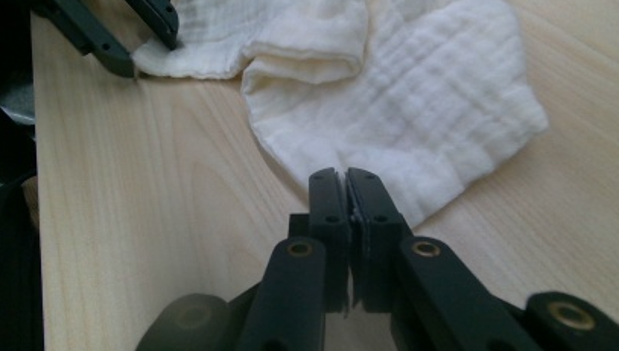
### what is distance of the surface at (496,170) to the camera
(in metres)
Estimated at 0.093 m.

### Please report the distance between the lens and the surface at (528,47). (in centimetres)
13.2 cm.

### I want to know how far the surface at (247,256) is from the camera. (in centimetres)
The surface at (247,256) sits about 11.2 cm away.

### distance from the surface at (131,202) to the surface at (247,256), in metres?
About 0.057 m apart.

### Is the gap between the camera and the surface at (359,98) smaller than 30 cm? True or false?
True.

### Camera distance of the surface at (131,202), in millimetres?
The surface at (131,202) sits about 133 mm away.

